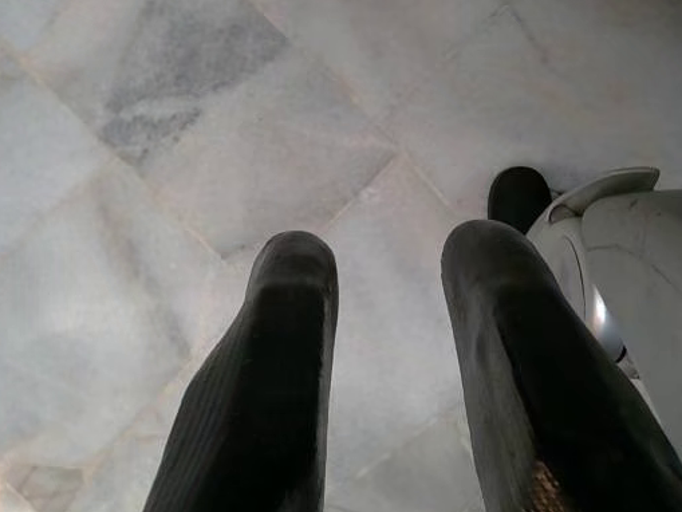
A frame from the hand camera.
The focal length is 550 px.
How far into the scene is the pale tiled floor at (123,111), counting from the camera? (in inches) around 25.9 in
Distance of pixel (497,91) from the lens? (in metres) around 0.588 m
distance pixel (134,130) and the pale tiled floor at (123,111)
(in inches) around 1.0 in
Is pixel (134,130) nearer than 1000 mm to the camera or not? yes
